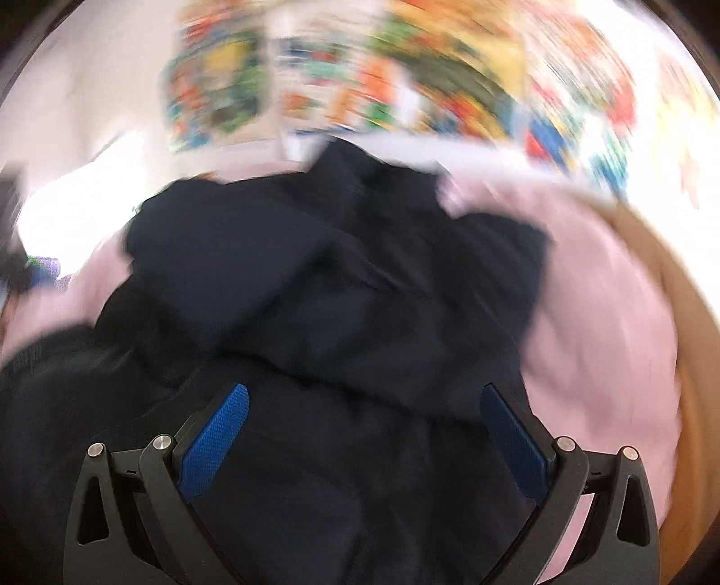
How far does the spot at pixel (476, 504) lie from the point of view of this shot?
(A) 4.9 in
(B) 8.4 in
(A)
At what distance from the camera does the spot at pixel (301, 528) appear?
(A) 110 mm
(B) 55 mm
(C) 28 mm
(A)
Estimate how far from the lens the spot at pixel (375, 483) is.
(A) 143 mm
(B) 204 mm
(A)
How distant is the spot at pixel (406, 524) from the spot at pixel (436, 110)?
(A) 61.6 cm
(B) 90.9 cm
(A)
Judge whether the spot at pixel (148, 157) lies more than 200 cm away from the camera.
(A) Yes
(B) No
(B)
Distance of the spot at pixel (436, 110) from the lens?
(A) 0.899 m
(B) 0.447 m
(B)
